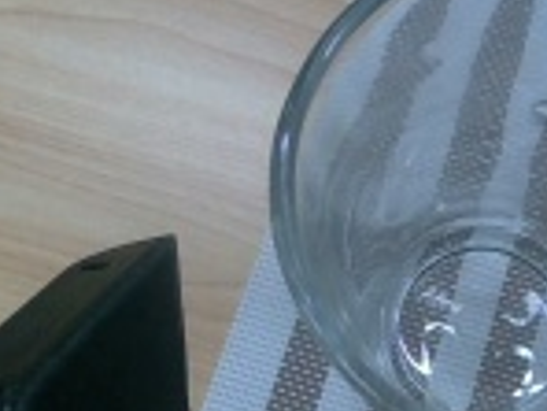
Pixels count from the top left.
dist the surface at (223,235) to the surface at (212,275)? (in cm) 1.1
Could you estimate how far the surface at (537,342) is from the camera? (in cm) 17.4
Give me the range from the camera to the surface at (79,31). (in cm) 23.0
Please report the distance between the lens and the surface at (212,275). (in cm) 20.3
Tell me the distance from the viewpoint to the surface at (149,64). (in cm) 22.4
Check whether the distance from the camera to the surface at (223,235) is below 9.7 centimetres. No
